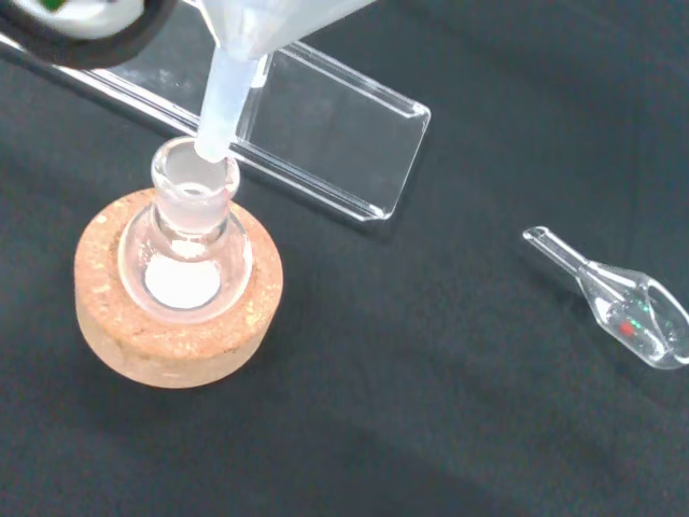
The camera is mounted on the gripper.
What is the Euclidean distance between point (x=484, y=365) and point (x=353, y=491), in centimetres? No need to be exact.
Around 9 cm.

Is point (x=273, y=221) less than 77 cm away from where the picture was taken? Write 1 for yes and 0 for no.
1

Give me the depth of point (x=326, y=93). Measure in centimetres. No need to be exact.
Its depth is about 38 cm.

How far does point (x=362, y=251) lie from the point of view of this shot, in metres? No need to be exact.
Point (x=362, y=251) sits about 0.33 m away.

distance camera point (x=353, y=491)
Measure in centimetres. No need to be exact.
The depth is 26 cm.

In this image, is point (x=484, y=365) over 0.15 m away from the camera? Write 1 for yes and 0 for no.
1

